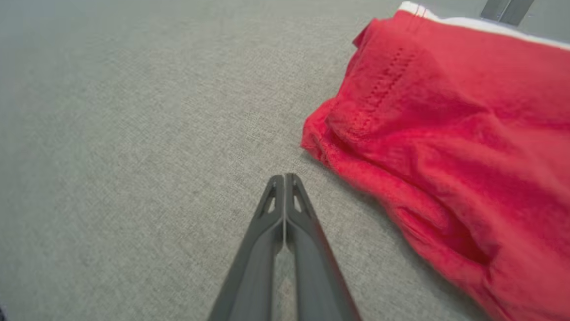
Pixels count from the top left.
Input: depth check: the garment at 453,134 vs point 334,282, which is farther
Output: The garment at 453,134 is more distant.
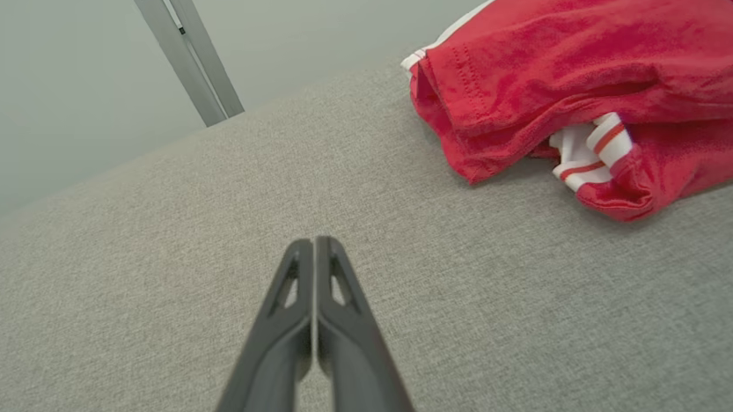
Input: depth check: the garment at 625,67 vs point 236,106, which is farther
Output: Point 236,106 is more distant.
